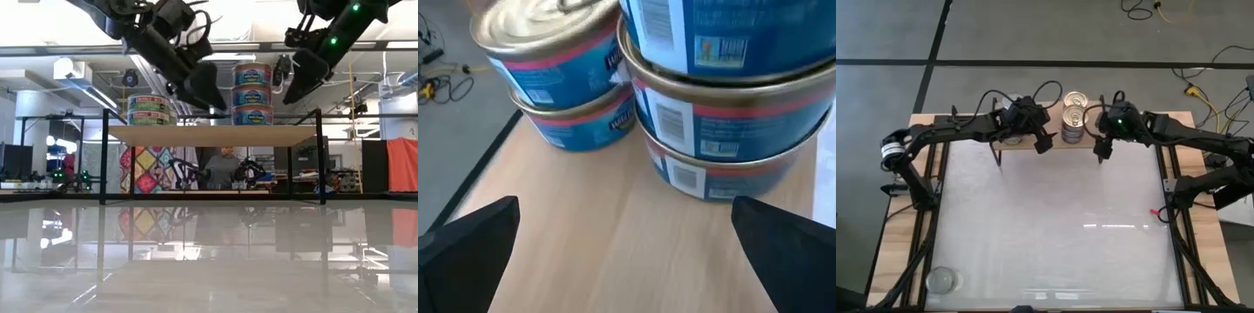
Aim at the blue cans located at (730, 95) image vertical direction: up
L/R offset to the blue cans located at (730, 95): right: 3.1 cm
